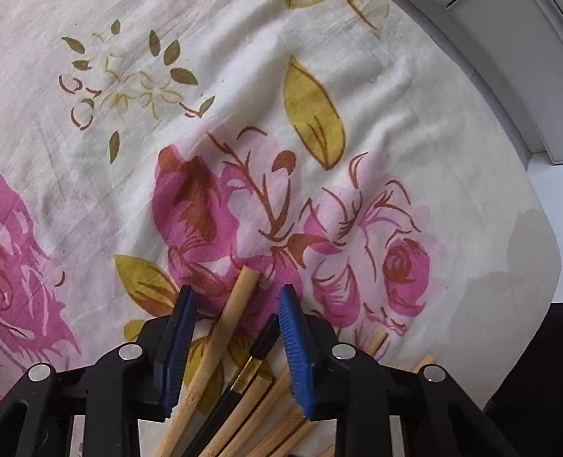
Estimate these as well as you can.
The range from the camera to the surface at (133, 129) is 0.114 meters.
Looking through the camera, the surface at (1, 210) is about 0.102 meters away.
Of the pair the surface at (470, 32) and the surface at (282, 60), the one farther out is the surface at (470, 32).
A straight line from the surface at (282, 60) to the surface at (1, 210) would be 0.153 meters long.
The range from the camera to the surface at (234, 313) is 0.124 meters.
